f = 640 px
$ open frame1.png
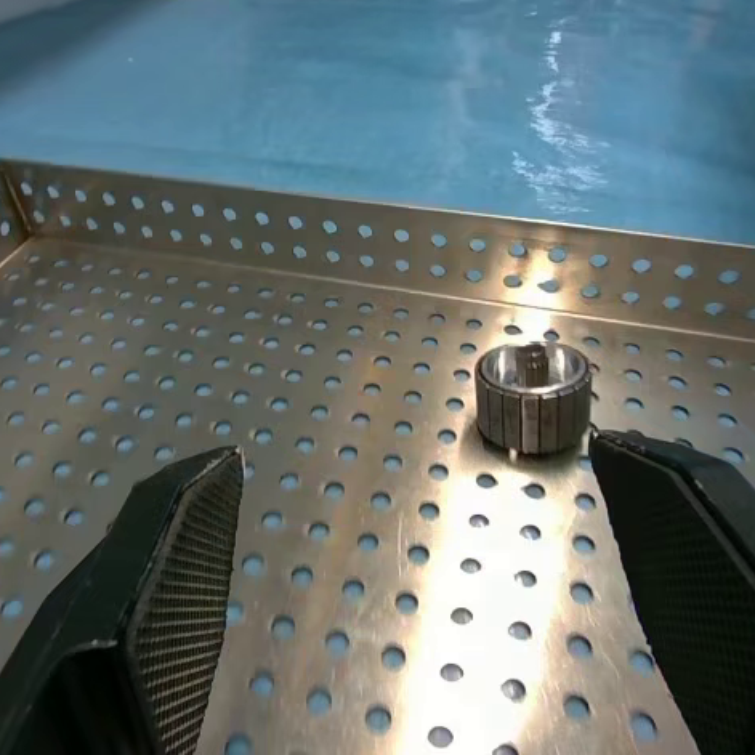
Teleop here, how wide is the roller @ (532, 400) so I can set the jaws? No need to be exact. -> 4 centimeters
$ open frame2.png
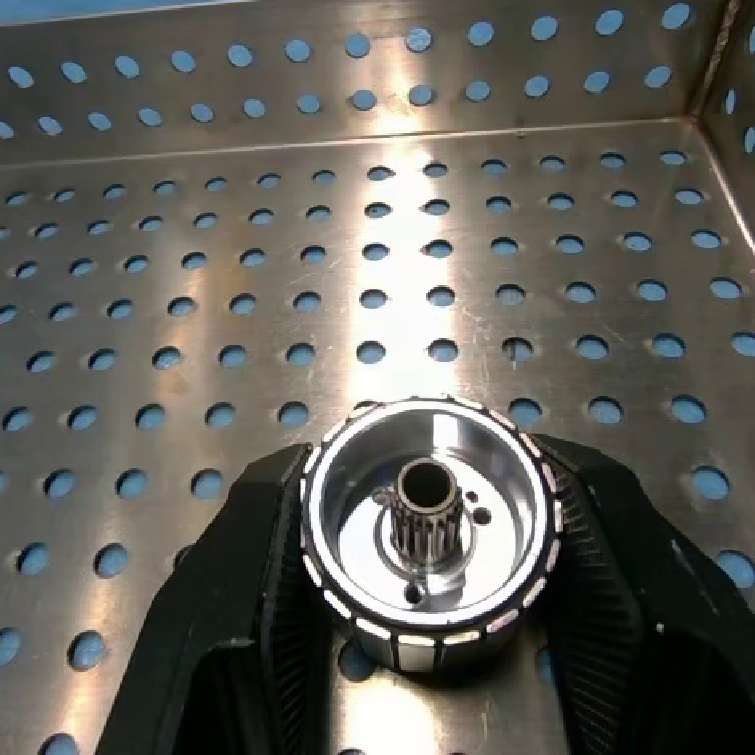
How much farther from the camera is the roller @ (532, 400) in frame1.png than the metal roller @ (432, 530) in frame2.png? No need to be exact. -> 11 centimeters
